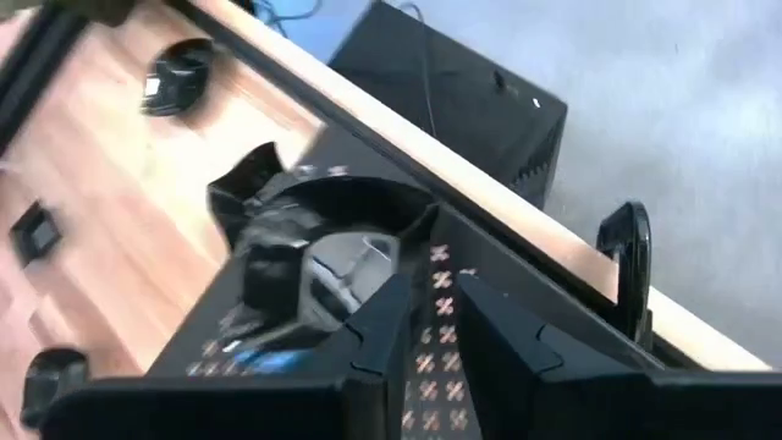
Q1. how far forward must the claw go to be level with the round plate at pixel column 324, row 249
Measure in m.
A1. 0.069 metres

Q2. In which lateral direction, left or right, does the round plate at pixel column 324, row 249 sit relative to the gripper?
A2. Left

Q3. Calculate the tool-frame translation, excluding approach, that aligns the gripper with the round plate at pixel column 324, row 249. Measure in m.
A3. Left 0.045 metres and down 0.020 metres

